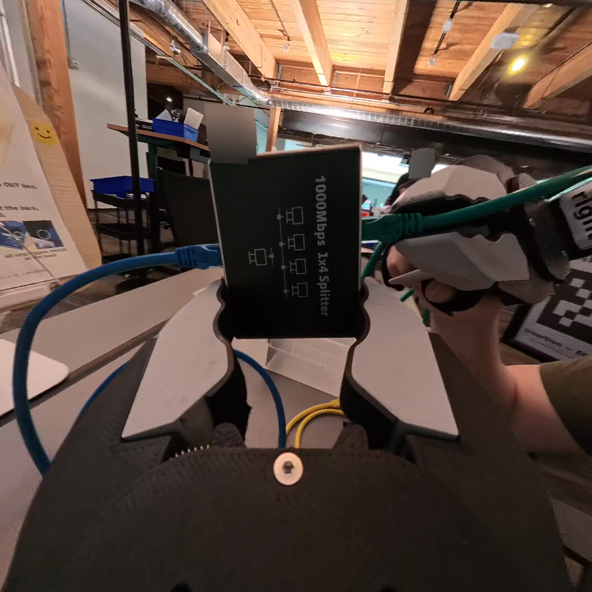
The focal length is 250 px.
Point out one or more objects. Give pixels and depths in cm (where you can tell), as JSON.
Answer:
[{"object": "clear plastic bin", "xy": [304, 355]}, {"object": "checkered marker board", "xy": [564, 314], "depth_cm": 59.9}, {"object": "grey table", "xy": [112, 314], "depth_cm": 48.9}, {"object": "blue cord", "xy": [195, 256]}, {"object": "black switch", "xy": [288, 230], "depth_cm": 10.5}, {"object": "yellow cord", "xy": [313, 414]}]

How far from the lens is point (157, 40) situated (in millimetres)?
4239

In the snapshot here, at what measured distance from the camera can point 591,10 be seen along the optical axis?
2.805 meters

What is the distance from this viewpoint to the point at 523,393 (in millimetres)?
315

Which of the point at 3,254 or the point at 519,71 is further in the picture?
the point at 519,71

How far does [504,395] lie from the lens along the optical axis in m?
0.308

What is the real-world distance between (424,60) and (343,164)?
20.359 ft

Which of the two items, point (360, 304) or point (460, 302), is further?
point (460, 302)

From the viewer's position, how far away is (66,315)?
1.500 ft

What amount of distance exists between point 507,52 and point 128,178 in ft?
17.816

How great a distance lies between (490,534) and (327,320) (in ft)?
0.265

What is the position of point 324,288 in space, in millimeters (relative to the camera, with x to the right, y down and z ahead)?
(13, -3, 112)

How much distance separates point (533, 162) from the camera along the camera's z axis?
4.846 meters

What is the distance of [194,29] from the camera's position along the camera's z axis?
3.464 m

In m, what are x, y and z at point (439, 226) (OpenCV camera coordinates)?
(0.066, -0.032, 0.115)

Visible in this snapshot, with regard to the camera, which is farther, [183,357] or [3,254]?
[3,254]

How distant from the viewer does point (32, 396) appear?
0.298 meters

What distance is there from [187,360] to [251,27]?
20.298 feet
